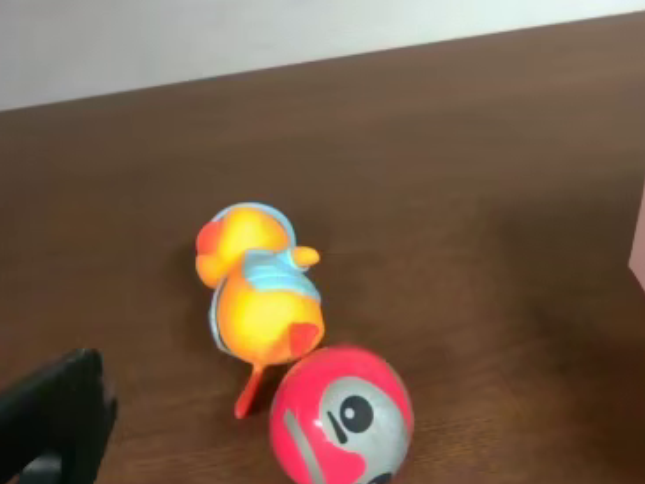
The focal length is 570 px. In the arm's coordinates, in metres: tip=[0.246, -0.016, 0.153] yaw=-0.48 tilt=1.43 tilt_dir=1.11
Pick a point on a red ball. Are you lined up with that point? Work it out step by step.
Red ball: pixel (342, 418)
Going straight down, the gripper lands: below the picture
Offset right in the picture ≈ -0.027 m
Offset up in the picture ≈ 0.066 m
Picture right, in the arm's axes = (cos(yaw), sin(yaw)) = (cos(-0.48), sin(-0.48)) = (0.887, -0.462)
Picture up, in the arm's axes = (-sin(yaw), cos(yaw)) = (0.462, 0.887)
Move = offset right × picture right + offset up × picture up = -0.027 × (0.887, -0.462) + 0.066 × (0.462, 0.887) = (0.007, 0.071) m
New position = tip + move = (0.246, -0.016) + (0.007, 0.071) = (0.253, 0.055) m
Length of the move = √(0.007² + 0.071²) = 0.071 m
Lined up (within 0.02 m)? 0.071 ≥ 0.02, so no
